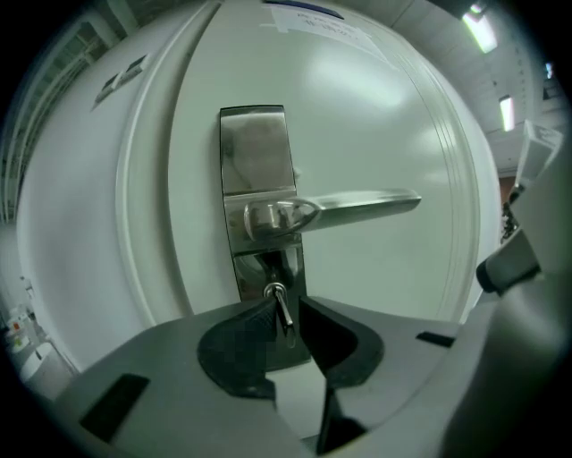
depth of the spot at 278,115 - 4 inches
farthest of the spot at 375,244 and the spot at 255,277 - the spot at 375,244
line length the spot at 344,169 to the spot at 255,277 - 6 inches
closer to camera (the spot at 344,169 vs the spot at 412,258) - the spot at 344,169
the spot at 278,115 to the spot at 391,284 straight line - 11 inches
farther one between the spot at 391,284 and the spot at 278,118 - the spot at 391,284
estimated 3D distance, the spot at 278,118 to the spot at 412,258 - 12 inches
